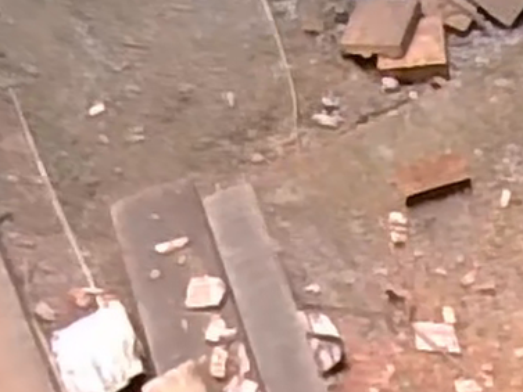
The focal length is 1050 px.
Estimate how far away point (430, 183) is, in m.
0.80
